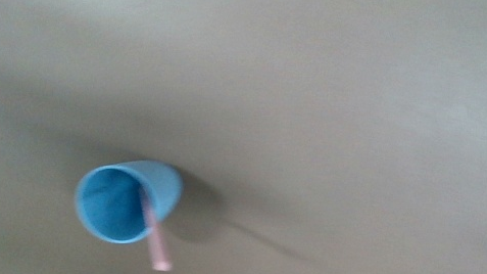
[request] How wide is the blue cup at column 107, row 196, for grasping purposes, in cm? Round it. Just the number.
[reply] 10
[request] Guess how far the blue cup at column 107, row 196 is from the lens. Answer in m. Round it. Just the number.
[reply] 0.41
